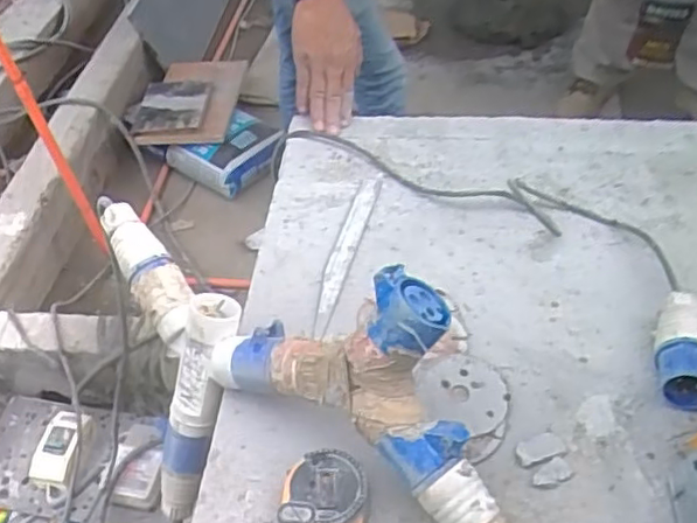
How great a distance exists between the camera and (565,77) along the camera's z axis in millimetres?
1933

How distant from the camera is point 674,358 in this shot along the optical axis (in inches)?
24.04

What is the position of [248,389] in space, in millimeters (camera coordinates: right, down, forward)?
(-89, 114, 634)

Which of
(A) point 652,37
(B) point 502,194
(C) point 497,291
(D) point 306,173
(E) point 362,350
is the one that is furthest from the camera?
(A) point 652,37

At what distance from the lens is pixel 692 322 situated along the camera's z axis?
25.24 inches

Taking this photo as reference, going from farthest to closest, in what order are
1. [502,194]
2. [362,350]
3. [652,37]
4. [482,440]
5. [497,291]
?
[652,37]
[502,194]
[497,291]
[482,440]
[362,350]

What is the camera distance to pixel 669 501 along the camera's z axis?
563 mm

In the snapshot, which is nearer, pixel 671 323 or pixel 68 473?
pixel 671 323

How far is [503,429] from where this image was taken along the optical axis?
2.015 feet

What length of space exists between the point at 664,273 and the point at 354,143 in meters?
0.39

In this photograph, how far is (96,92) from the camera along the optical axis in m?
1.84

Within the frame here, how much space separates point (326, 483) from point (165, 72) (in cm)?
169.7

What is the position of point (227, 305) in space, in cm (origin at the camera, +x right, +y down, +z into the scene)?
(-11.4, 4.1, 67.0)

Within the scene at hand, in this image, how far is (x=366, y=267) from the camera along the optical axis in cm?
76.1

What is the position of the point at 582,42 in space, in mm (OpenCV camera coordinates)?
(588, -552, 1834)

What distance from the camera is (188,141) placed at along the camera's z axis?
72.27 inches

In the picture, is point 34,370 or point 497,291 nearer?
point 497,291

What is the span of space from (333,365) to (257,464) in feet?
0.40

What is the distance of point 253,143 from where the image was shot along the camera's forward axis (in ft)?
5.97

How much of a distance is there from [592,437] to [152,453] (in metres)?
0.91

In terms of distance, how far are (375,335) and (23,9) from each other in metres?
2.40

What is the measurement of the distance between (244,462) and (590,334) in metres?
0.34

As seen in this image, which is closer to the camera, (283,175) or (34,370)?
(283,175)
